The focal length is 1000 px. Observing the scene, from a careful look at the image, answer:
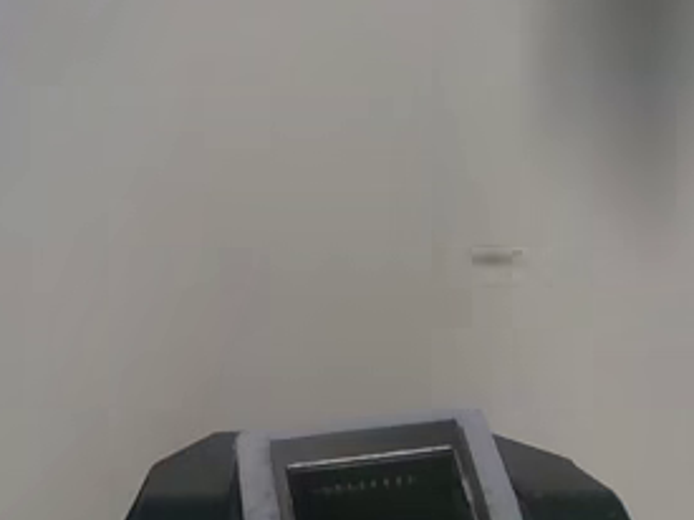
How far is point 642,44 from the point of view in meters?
0.18

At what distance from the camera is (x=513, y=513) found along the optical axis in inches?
2.90

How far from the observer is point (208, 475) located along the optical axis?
0.255ft

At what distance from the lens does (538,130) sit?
169mm

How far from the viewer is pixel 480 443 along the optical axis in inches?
3.11

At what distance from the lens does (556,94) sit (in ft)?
0.57
